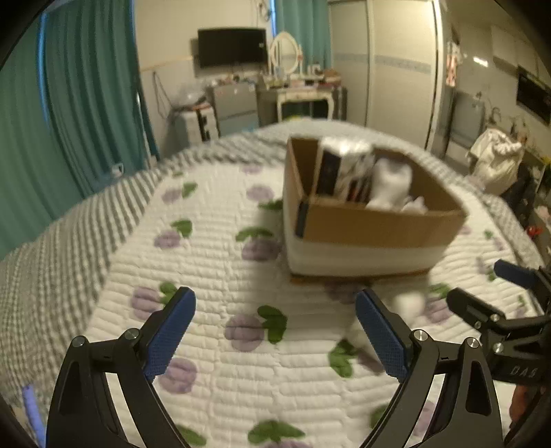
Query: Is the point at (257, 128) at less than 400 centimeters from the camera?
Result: Yep
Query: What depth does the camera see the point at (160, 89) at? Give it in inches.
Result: About 54.6 inches
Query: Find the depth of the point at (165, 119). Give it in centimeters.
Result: About 158.6 centimeters
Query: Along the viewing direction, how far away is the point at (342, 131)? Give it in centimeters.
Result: About 59.9 centimeters
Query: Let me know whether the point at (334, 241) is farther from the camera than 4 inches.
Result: Yep
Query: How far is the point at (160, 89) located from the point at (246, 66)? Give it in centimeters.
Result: About 89.3 centimeters
